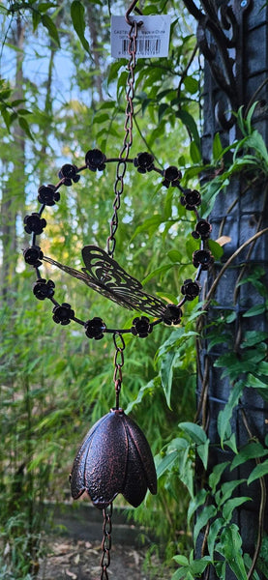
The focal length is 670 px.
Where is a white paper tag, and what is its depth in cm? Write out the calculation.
Pixel: (145, 36)
Edge pixels: (110, 39), (169, 33)
Apparent size = √((169 − 110)² + (39 − 33)²) = 59 px
Actual size ≈ 5.5 cm
Depth = focal length × actual size / apparent size = 670 × 5.5 / 59 = 62.5 cm
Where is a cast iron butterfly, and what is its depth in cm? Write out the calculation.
Pixel: (112, 281)
Edge pixels: (44, 256), (163, 311)
Apparent size = √((163 − 44)² + (311 − 256)²) = 131 px
Actual size ≈ 10.8 cm
Depth = focal length × actual size / apparent size = 670 × 10.8 / 131 = 55.2 cm
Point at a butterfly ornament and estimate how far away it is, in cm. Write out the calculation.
Pixel: (104, 275)
Edge pixels: (104, 576), (135, 0)
Apparent size = √((135 − 104)² + (576 − 0)²) = 577 px
Actual size ≈ 49.7 cm
Depth = focal length × actual size / apparent size = 670 × 49.7 / 577 = 57.7 cm
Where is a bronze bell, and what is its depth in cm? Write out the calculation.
Pixel: (113, 462)
Edge pixels: (102, 508), (122, 409)
Apparent size = √((122 − 102)² + (508 − 409)²) = 101 px
Actual size ≈ 8.7 cm
Depth = focal length × actual size / apparent size = 670 × 8.7 / 101 = 57.7 cm
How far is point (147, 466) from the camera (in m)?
0.58
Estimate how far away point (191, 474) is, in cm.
74.8
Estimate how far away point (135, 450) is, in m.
0.58
